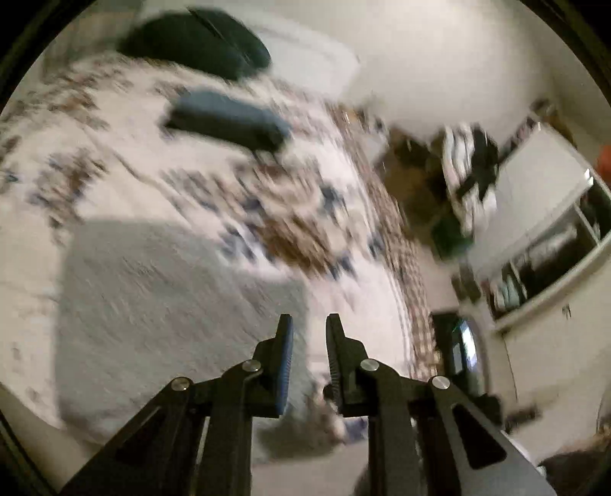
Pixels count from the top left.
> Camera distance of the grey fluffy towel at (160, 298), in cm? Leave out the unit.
25.9
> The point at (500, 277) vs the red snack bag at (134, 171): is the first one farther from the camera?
No red snack bag in view.
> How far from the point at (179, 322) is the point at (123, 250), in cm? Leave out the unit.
13.2
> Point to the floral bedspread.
(298, 214)
